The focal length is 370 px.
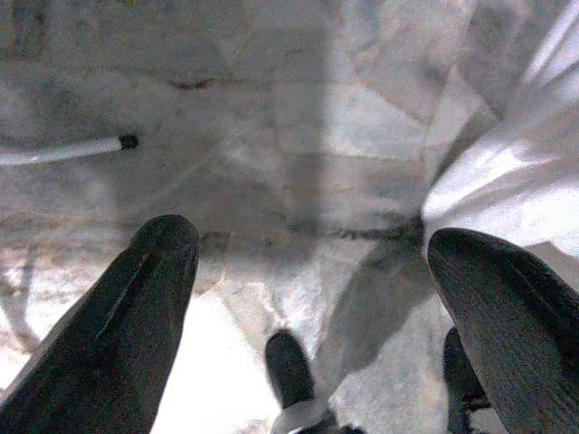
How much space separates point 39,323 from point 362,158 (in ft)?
2.083

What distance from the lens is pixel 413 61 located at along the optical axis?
2.369 feet

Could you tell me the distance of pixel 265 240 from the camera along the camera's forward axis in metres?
0.644

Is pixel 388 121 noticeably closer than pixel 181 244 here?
No

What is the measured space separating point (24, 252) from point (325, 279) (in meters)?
0.528

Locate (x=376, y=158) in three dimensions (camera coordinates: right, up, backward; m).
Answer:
(0.162, 0.105, -0.681)

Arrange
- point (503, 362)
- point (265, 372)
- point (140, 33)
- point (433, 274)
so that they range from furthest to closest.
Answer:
point (140, 33)
point (265, 372)
point (433, 274)
point (503, 362)

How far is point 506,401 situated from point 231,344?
591 mm

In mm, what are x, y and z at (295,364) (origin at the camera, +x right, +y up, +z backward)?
(8, -242, -584)

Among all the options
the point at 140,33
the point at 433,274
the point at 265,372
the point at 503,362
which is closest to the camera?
the point at 503,362

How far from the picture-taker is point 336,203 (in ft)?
2.165

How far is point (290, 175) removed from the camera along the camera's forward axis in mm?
669

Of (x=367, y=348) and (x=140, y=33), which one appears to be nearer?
(x=367, y=348)

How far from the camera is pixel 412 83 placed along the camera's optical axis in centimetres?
71.3

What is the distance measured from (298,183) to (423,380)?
0.400m

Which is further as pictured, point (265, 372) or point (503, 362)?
point (265, 372)

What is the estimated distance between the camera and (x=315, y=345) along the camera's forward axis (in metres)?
0.612

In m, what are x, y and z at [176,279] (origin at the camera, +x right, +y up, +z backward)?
(-0.027, -0.015, -0.085)

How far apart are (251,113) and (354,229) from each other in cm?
29.5

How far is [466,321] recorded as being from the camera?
8.4 cm

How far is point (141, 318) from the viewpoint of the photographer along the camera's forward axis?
6.6 centimetres

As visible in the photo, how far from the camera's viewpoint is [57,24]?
0.781m

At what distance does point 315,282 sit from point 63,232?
0.453 m
